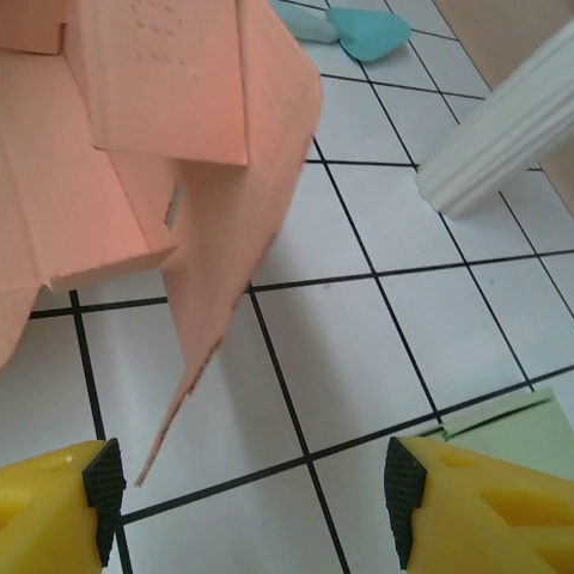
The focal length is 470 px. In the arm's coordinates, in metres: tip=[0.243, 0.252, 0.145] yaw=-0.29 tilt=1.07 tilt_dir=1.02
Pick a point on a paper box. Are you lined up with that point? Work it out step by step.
Paper box: at (24, 168)
Where the gripper would land if it went straight down: (120, 529)
Gap right in the picture ≈ -0.067 m
Gap up in the picture ≈ 0.130 m
Picture right, in the arm's axes = (cos(yaw), sin(yaw)) = (cos(-0.29), sin(-0.29)) = (0.958, -0.286)
Picture up, in the arm's axes = (-sin(yaw), cos(yaw)) = (0.286, 0.958)
Move = gap right × picture right + gap up × picture up = -0.067 × (0.958, -0.286) + 0.130 × (0.286, 0.958) = (-0.027, 0.144) m
Target = tip + move = (0.243, 0.252) + (-0.027, 0.144) = (0.216, 0.396) m
Length of the move = √((-0.027)² + 0.144²) = 0.147 m
Lined up (within 0.02 m)? 0.147 ≥ 0.02, so no
